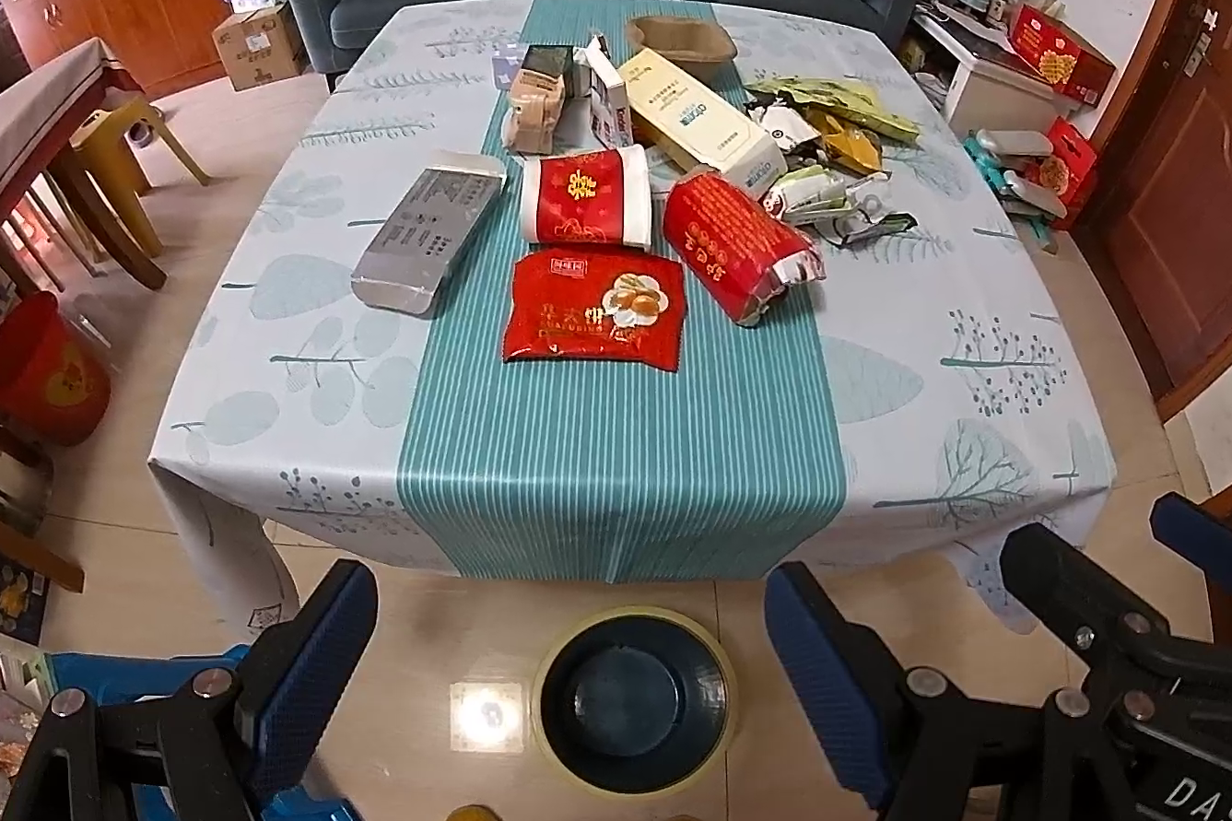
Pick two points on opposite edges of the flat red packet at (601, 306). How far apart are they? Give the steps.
True size ~ 10.1 cm
Endpoints: (512, 301), (685, 312)
Size in pixels = sqrt((685 - 512)**2 + (312 - 301)**2) = 173 px
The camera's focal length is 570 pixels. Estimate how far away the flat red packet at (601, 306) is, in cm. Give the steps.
Distance from the camera = focal length * true size / size in pixels = 570 * 10.1 / 173 = 33.3 cm
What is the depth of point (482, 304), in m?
0.33
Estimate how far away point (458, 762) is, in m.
0.76
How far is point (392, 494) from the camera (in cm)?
28.4
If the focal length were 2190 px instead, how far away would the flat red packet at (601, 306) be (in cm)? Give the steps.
Distance from the camera = focal length * true size / size in pixels = 2190 * 10.1 / 173 = 127.9 cm
